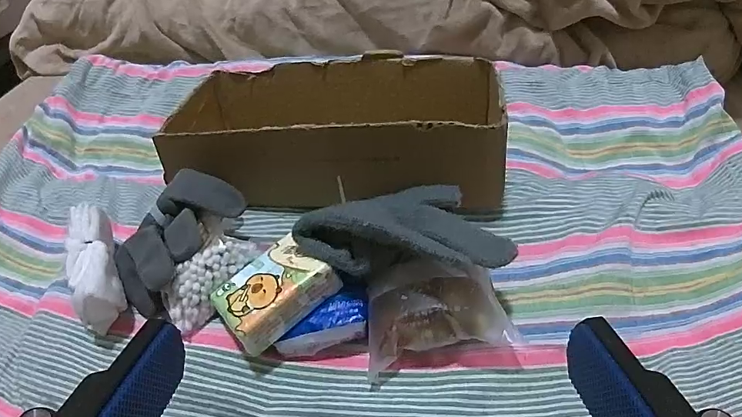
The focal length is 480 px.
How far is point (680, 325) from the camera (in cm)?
26.2
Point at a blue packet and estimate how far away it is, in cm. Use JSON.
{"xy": [332, 320], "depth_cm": 24.9}
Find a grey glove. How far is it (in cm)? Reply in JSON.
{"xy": [406, 231], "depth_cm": 23.7}
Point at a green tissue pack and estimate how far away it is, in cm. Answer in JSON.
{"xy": [272, 290], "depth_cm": 24.3}
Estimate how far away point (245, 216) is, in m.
0.35
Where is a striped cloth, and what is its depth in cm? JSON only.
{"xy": [652, 263], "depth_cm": 29.5}
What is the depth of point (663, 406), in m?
0.07
